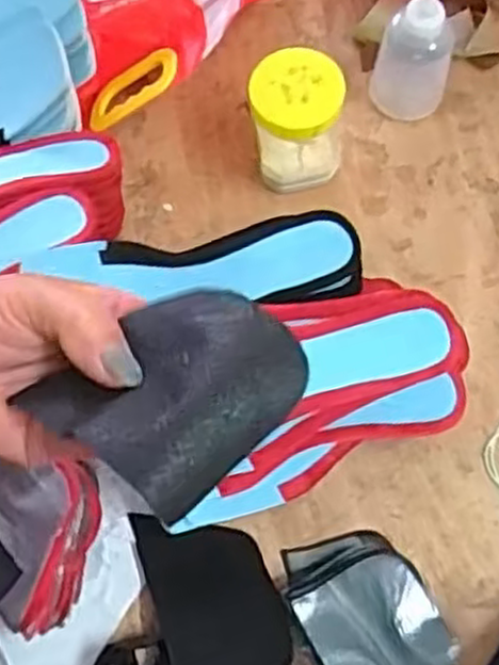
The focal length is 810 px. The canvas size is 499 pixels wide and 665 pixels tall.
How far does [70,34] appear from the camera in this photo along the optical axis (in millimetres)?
643

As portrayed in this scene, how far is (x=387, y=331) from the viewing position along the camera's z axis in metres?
0.569

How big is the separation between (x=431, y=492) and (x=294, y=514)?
0.102 m

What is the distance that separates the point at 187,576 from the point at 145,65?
408 millimetres

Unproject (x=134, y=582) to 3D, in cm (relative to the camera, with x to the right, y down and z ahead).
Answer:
(-8.2, 17.6, 60.7)

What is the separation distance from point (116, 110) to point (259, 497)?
0.334m

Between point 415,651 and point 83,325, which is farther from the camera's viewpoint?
point 415,651

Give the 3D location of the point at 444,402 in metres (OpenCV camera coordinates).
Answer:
(0.143, 0.050, 0.607)

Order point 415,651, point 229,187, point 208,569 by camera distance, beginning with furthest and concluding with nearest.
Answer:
point 229,187 > point 208,569 > point 415,651

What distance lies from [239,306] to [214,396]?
0.038m

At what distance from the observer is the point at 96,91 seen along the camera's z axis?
0.695m

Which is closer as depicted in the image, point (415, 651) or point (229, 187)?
point (415, 651)

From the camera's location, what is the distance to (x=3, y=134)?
0.636 m

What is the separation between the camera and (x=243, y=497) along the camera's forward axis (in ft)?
1.892

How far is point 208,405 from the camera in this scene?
28.2 centimetres

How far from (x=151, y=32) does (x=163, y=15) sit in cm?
1.8

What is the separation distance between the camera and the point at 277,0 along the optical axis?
0.744 meters

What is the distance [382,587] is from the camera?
55.7 cm

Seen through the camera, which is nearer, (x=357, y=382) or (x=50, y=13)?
(x=357, y=382)

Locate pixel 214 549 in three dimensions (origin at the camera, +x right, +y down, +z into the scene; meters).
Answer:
(-0.025, 0.155, 0.613)

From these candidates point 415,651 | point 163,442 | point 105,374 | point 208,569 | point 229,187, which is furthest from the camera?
point 229,187

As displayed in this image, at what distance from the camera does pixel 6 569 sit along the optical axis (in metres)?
0.502

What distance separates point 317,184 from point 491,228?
150 millimetres
